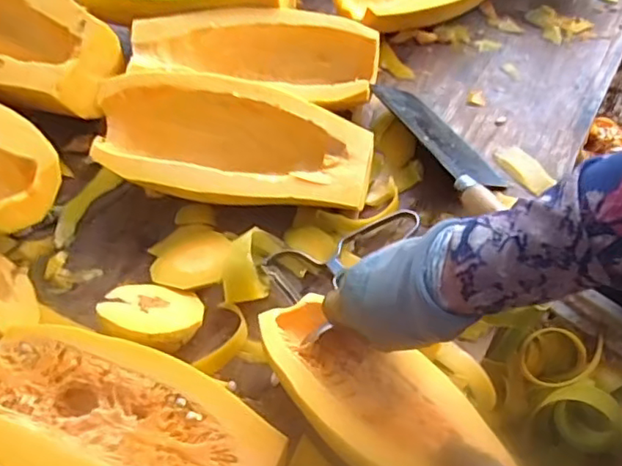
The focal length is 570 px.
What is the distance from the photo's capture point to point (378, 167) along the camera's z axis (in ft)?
2.03

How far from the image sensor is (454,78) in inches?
27.26

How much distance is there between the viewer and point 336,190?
547 millimetres

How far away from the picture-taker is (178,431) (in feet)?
1.32

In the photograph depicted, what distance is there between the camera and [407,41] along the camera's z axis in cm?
73.7

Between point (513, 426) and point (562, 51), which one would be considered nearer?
point (513, 426)

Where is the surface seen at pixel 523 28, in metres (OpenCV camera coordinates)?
(0.277, -0.264, 0.740)

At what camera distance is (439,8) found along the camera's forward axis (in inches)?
27.64

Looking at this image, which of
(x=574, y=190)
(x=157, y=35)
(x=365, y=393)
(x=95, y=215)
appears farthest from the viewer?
(x=157, y=35)

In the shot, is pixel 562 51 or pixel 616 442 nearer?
pixel 616 442

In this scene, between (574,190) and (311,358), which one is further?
(311,358)

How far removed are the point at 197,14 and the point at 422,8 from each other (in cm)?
24.6

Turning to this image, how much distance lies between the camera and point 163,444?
1.303ft

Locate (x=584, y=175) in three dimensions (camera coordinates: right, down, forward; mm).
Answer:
(155, -33, 308)

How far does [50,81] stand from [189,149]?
0.419ft

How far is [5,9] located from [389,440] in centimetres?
60.3

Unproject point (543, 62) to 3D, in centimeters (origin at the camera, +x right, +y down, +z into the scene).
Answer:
(28.9, -21.0, 69.8)

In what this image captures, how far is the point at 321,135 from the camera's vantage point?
22.76 inches

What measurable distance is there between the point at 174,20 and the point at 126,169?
7.76 inches

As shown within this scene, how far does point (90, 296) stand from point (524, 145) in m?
0.45

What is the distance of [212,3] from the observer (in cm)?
66.9

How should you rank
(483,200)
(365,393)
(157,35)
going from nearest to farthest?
(365,393) → (483,200) → (157,35)

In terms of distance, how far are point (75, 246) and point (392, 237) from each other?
29.0 cm
